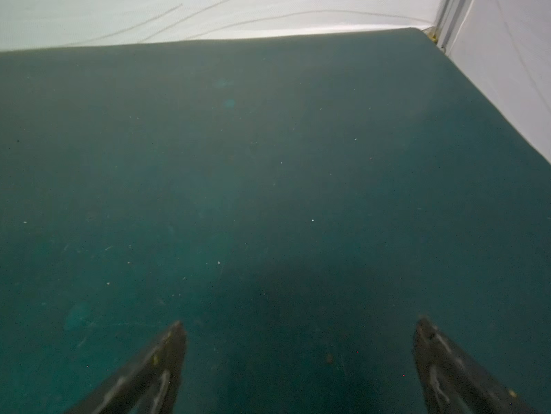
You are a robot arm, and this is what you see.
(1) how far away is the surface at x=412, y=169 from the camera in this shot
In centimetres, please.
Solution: about 21 cm
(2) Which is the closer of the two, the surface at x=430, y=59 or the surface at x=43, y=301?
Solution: the surface at x=43, y=301
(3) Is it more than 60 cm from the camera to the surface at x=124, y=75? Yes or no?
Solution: no
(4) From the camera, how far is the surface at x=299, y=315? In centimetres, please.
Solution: about 15 cm
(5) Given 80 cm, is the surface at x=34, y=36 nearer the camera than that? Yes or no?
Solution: yes
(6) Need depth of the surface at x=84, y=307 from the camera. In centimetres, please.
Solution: about 16 cm
